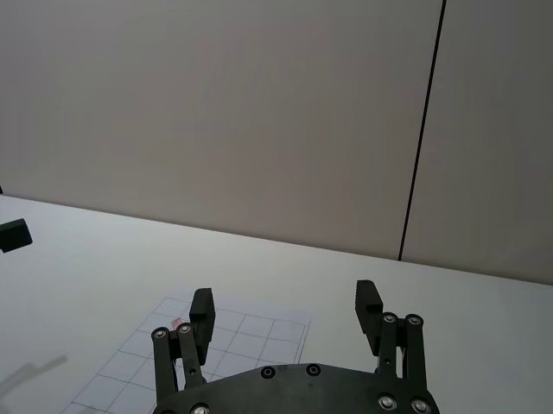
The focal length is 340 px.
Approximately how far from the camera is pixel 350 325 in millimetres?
425

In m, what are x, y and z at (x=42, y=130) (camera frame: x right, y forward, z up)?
(-0.473, 0.688, 0.157)

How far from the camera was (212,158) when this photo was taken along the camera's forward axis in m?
0.594

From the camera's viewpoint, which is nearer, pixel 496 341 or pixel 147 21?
pixel 496 341

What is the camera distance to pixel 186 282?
0.496m

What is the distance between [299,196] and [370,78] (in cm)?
21.1

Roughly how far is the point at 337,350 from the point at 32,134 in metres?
0.727

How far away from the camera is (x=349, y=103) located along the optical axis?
489 mm

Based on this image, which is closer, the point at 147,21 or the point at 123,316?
the point at 123,316

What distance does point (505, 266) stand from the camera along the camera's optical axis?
510mm

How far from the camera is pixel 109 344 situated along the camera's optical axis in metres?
0.388

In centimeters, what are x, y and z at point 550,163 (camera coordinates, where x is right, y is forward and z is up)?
(35.9, 43.8, 5.7)

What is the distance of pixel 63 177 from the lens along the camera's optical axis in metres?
0.722

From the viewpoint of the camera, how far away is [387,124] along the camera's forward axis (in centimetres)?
48.4

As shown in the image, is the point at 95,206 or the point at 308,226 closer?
the point at 308,226

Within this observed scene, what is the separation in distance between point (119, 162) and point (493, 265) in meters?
0.677

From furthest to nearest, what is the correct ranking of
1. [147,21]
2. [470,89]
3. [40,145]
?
[40,145] > [147,21] > [470,89]

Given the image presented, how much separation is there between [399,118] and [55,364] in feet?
1.697

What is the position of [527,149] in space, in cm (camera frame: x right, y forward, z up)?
(33.1, 44.0, 7.6)

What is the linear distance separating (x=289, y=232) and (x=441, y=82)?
32.7 centimetres

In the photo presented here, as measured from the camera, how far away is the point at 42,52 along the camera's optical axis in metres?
0.613

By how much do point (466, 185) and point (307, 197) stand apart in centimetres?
23.6

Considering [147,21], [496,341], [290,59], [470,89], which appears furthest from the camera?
[147,21]
